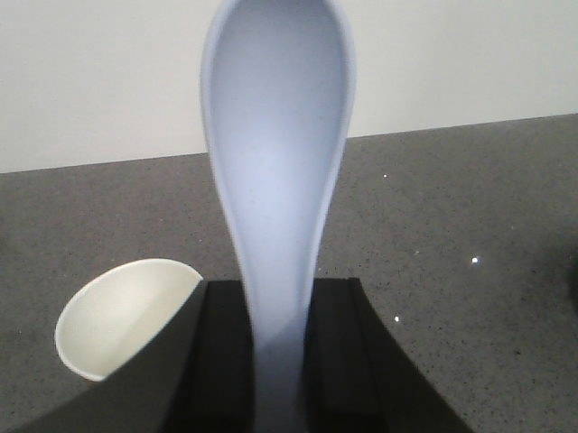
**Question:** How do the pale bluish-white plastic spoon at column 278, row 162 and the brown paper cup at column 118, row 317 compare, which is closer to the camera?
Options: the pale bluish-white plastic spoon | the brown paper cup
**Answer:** the pale bluish-white plastic spoon

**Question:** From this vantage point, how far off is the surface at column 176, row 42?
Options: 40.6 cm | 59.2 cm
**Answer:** 59.2 cm

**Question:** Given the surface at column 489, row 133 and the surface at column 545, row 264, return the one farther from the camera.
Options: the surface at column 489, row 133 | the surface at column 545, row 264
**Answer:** the surface at column 489, row 133

